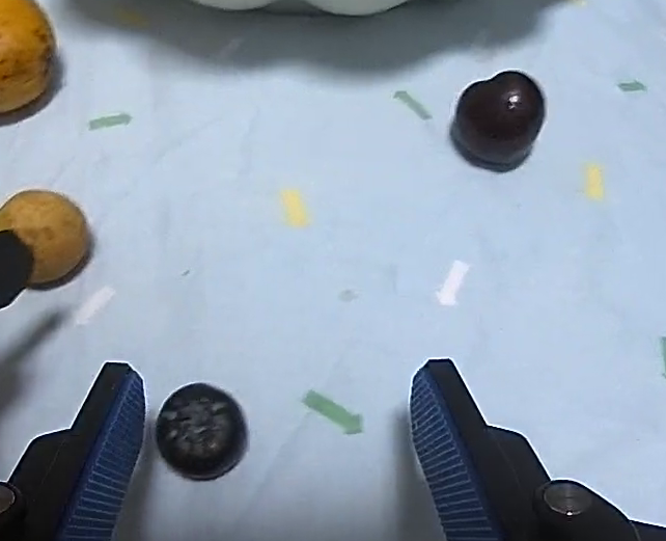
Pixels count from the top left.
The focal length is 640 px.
Q: Judge whether the small dark berry at pixel (x=202, y=430) lies more than 0.3 metres away from the camera.
A: no
Q: Judge whether the surface at (x=265, y=217) lies more than 0.3 metres away from the camera.
A: no
Q: Judge whether the surface at (x=327, y=133) lies more than 0.1 metres away from the camera.
A: yes
Q: Judge whether the surface at (x=215, y=316) lies more than 0.4 metres away from the camera.
A: no
Q: Judge whether the surface at (x=275, y=494) lies more than 0.096 metres away from the camera.
A: yes
Q: Judge whether the surface at (x=640, y=334) lies more than 0.07 metres away from the camera.
A: yes
Q: I need to know: is the surface at (x=408, y=129) over 0.13 metres from the camera?
A: yes
